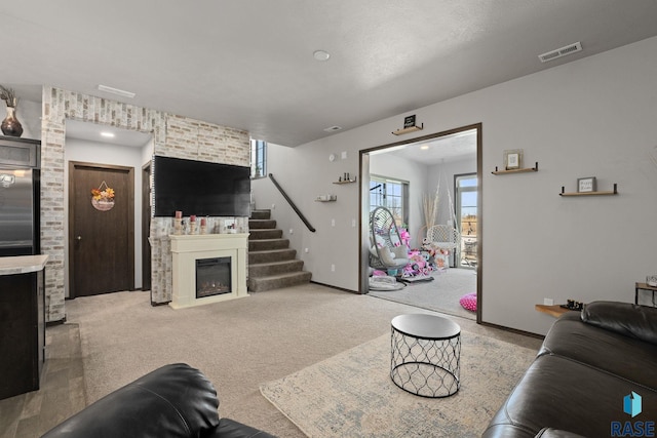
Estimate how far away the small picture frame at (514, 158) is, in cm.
319.9
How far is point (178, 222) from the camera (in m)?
4.312
